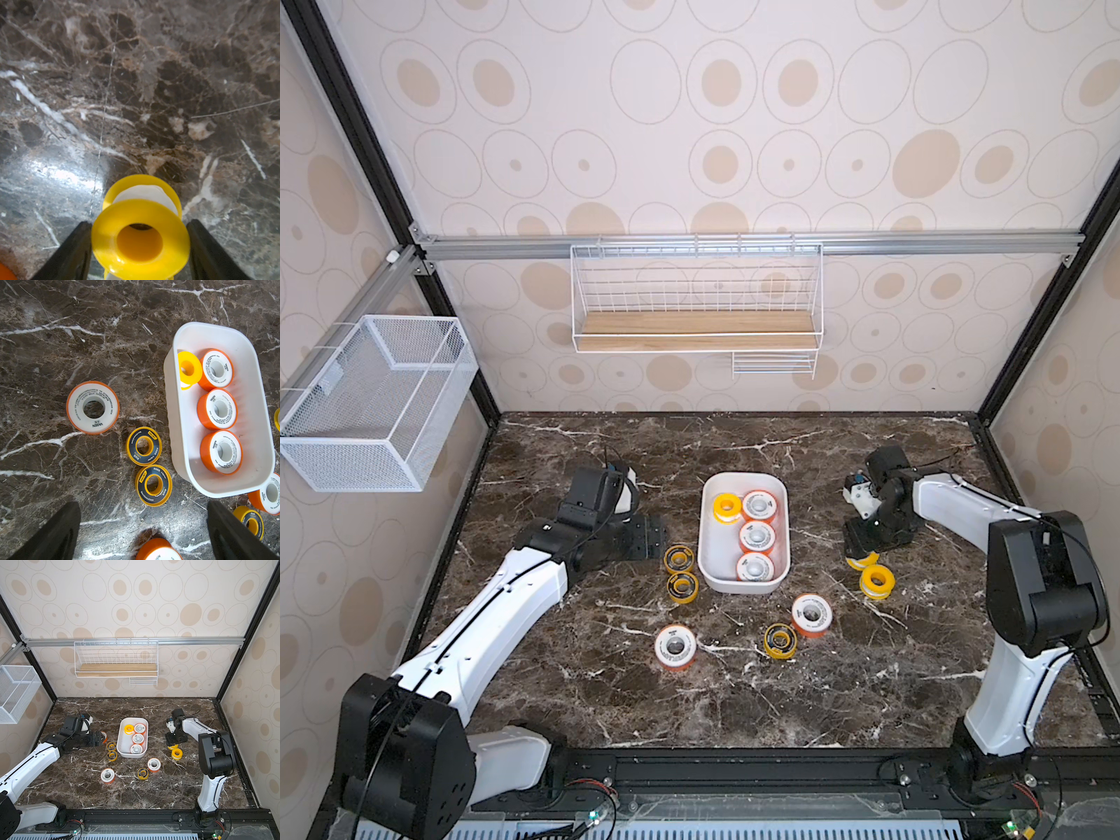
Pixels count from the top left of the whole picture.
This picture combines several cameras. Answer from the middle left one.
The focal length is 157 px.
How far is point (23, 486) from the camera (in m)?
0.20
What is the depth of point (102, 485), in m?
0.23
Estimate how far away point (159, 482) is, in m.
0.25
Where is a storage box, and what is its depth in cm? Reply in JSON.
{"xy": [254, 430], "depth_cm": 27.0}
